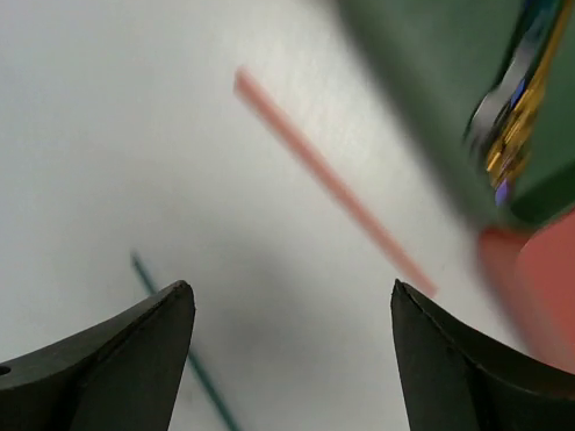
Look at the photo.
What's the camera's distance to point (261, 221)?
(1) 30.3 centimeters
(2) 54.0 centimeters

(1) 30.3 centimeters

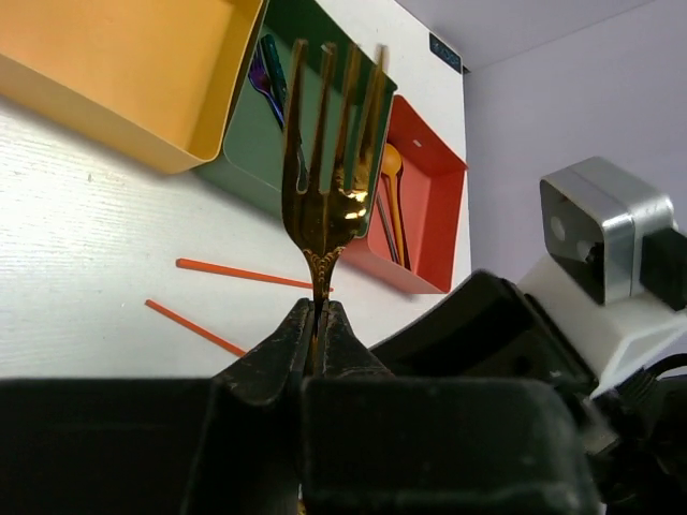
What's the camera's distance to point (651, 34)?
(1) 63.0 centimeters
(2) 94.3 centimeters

(1) 63.0 centimeters

